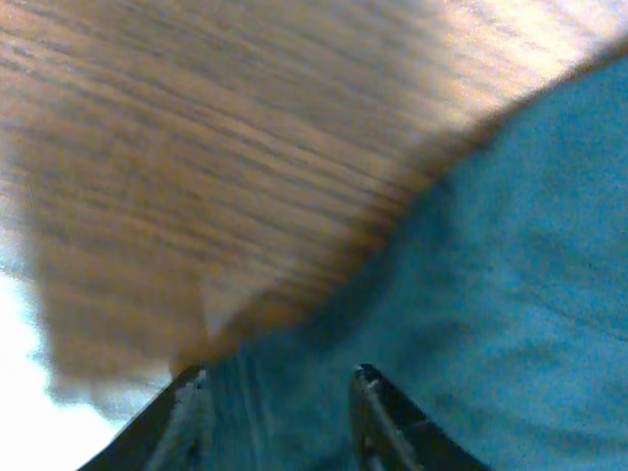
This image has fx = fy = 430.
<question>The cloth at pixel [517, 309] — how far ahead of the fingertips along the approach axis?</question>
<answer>37 mm.</answer>
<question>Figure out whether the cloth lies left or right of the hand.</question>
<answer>Right.</answer>
